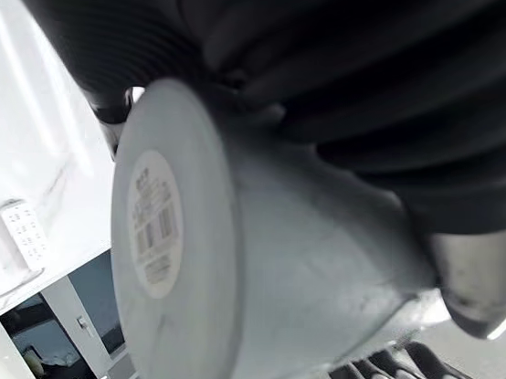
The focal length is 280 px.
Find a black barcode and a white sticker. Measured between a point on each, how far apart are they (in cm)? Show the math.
Black barcode: at (158, 228), depth: about 7.7 cm
White sticker: at (154, 207), depth: about 7.8 cm
Gap across the image: about 0.6 cm
Depth gap = 7.8 - 7.7 = 0.1 cm
Distance = sqrt(gap across the image^2 + depth gap^2) = sqrt(0.6^2 + 0.1^2) = 0.6 cm
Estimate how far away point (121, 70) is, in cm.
7.9
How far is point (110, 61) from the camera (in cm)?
7.6
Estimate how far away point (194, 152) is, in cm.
6.3
